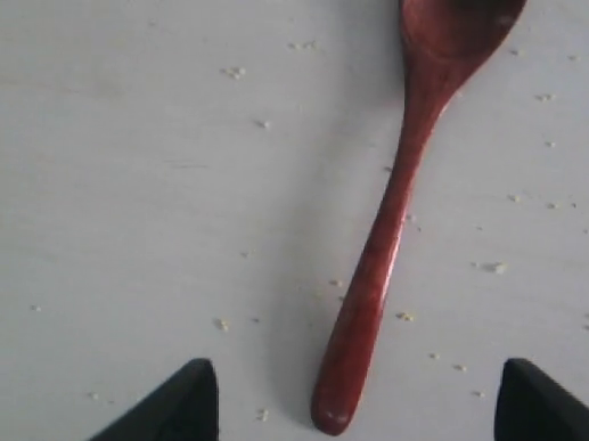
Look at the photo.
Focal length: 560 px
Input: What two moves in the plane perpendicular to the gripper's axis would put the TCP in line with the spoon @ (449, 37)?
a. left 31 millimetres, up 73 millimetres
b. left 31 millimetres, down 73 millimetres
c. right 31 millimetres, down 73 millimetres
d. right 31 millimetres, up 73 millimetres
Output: d
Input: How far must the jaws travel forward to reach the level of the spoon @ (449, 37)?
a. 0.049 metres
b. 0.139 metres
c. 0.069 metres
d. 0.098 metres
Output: d
